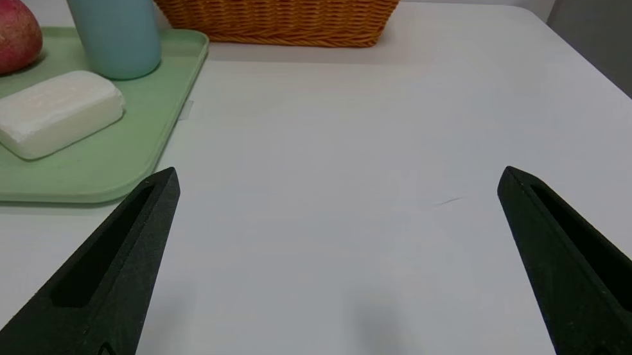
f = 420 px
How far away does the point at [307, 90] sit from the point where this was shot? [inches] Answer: 15 in
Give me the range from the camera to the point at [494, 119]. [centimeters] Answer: 35 cm
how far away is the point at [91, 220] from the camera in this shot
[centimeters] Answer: 24 cm
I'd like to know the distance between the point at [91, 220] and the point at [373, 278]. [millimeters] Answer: 169 mm
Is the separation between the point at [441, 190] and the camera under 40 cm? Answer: yes
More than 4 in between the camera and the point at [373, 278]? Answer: yes
